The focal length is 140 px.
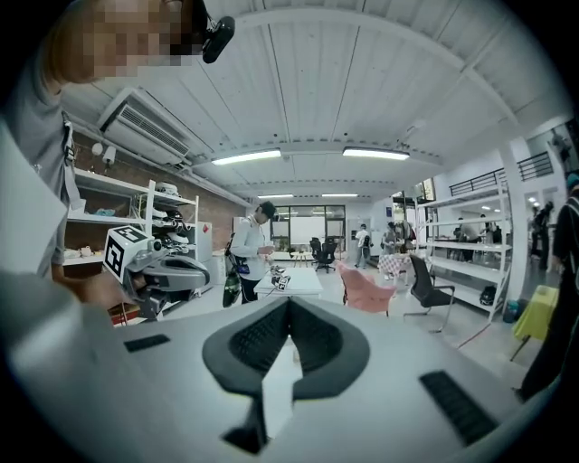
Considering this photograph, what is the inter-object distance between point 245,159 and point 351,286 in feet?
7.984

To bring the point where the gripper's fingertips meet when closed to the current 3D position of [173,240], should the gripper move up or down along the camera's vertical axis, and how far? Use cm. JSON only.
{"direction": "down", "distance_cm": 9.6}

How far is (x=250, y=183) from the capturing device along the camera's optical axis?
13.731 feet

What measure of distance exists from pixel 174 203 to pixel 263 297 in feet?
7.915

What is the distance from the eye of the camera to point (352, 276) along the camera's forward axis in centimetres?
144.5

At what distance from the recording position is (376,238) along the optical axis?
189.00 inches

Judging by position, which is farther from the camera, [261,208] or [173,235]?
[173,235]

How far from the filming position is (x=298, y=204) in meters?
4.802

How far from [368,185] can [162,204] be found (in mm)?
5393

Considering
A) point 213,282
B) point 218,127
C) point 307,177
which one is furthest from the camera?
point 307,177

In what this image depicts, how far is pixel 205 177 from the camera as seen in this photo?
3471mm

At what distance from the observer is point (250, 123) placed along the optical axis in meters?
1.664

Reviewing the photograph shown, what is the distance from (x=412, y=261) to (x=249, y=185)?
459.1 cm

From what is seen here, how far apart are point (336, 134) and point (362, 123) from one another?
44.5cm

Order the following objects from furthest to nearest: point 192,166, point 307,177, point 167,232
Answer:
point 307,177
point 192,166
point 167,232

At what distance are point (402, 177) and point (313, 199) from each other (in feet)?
9.848

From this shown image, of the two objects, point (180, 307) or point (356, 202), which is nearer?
point (180, 307)

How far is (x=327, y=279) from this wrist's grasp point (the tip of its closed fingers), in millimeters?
3856

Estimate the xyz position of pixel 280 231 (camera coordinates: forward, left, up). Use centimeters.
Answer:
(481.4, 28.8, -2.2)

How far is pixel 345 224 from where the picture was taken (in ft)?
15.524

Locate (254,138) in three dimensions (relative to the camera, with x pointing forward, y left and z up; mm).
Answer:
(2032, 573, 1592)

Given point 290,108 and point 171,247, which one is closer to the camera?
point 290,108

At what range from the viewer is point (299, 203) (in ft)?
15.720

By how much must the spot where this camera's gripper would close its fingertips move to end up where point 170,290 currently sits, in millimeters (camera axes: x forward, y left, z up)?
(53, 173, -38)

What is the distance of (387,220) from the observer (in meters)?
4.676

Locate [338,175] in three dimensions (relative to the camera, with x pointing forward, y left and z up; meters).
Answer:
(3.595, -1.454, 1.593)

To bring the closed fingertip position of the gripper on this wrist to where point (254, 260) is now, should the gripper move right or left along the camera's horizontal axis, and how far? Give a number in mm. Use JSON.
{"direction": "left", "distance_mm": 335}
